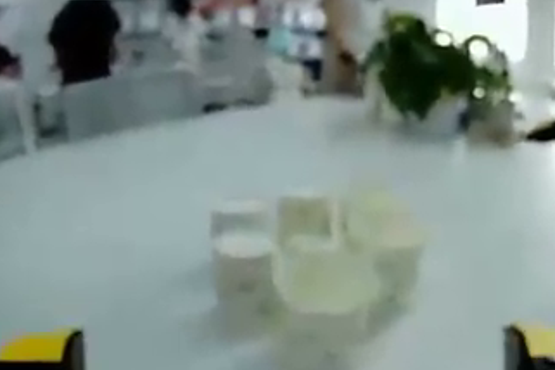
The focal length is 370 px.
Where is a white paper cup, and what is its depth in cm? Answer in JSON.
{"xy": [237, 216], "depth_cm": 35.4}
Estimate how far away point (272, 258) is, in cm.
29.3
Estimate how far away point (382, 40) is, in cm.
88.1
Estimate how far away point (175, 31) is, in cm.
419.6
